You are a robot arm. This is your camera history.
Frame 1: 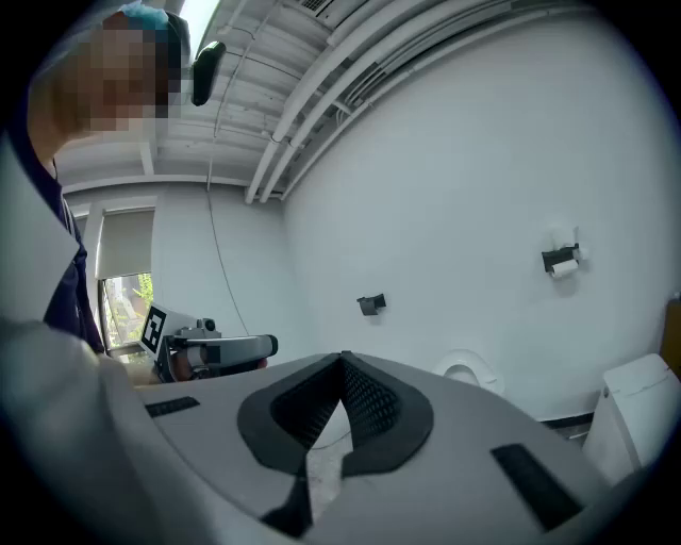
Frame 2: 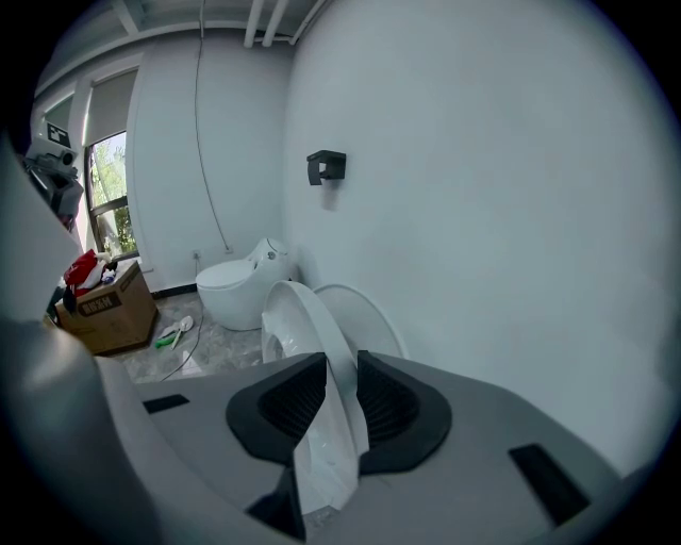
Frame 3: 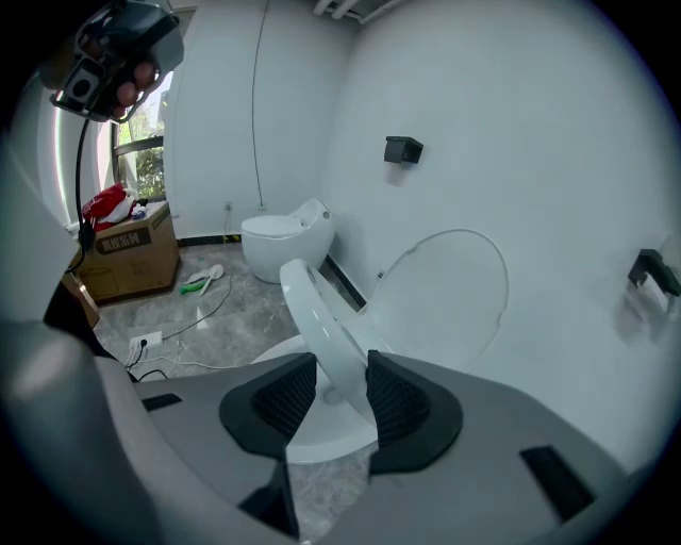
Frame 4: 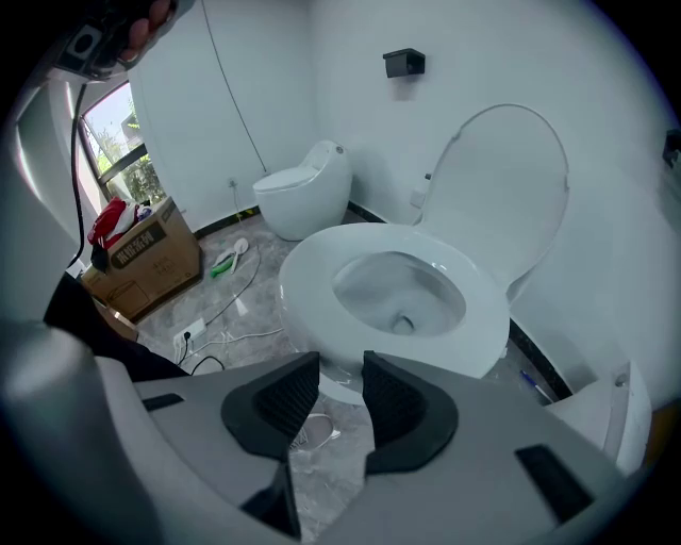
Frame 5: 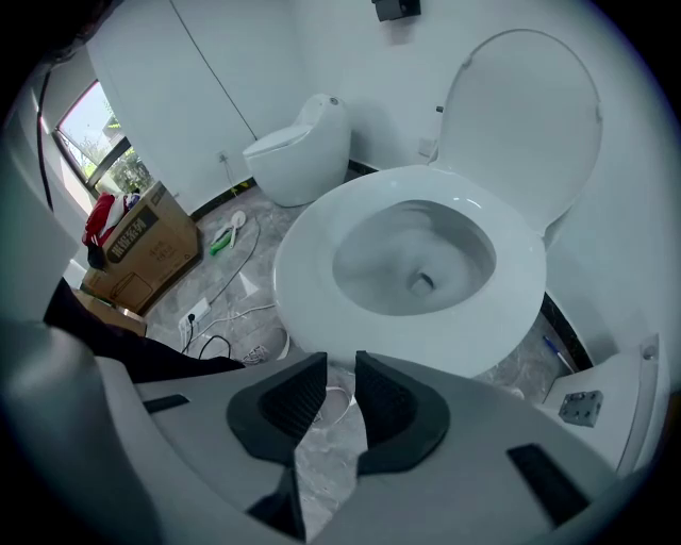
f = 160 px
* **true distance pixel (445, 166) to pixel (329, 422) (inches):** 31.6
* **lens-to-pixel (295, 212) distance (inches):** 38.8
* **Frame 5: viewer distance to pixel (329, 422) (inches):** 15.7
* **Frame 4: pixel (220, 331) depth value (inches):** 26.6
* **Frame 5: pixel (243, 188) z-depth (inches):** 50.8
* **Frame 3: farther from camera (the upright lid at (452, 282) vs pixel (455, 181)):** pixel (455, 181)
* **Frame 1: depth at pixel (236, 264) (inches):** 60.0
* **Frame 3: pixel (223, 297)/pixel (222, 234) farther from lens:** pixel (222, 234)
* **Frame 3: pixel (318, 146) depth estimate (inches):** 51.6
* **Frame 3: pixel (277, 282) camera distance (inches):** 46.0
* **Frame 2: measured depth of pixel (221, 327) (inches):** 40.8
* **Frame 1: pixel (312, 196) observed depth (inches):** 60.7
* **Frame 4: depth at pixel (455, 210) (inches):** 14.5
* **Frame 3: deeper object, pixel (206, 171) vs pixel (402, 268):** pixel (206, 171)
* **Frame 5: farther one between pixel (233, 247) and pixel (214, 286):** pixel (233, 247)
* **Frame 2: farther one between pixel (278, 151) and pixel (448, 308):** pixel (278, 151)
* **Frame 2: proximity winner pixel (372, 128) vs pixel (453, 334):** pixel (453, 334)
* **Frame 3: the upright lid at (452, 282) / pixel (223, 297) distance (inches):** 48.3
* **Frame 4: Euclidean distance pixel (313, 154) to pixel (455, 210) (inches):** 40.1
